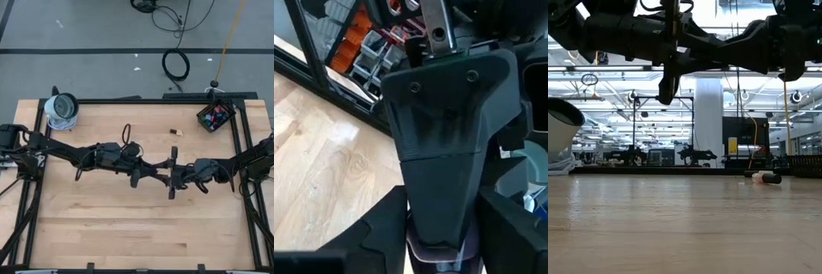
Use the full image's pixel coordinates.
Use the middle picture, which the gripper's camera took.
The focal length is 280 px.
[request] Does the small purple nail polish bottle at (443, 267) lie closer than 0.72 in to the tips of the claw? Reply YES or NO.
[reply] NO.
